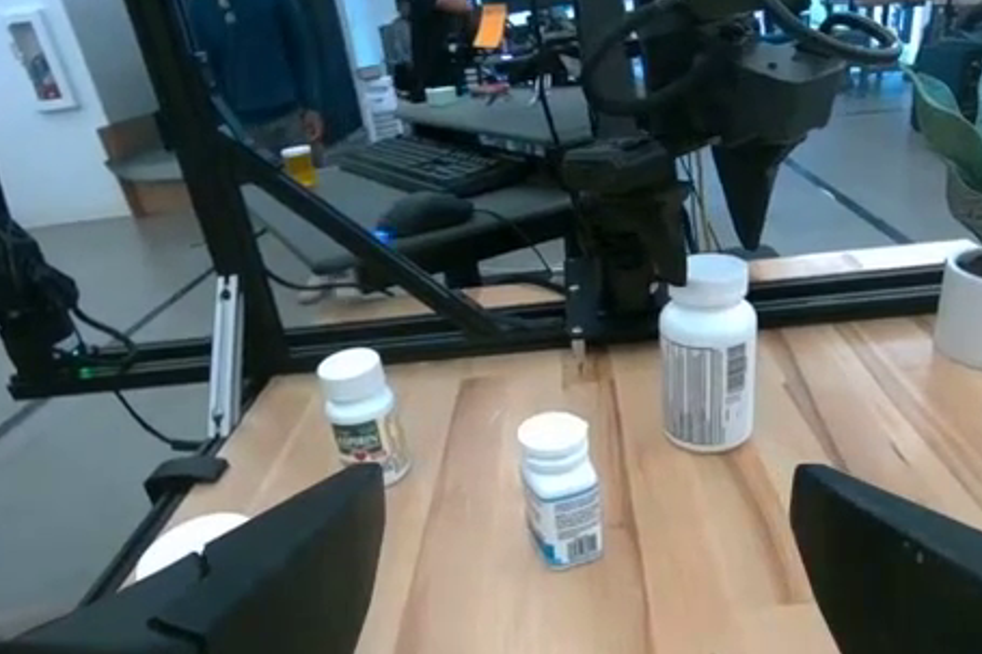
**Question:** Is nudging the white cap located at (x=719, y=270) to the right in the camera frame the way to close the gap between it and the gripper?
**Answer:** no

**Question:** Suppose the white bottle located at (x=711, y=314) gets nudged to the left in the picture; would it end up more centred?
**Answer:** yes

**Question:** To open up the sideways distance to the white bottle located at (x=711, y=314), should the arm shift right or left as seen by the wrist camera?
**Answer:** left

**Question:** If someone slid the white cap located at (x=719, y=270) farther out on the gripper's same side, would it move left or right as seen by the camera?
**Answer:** right

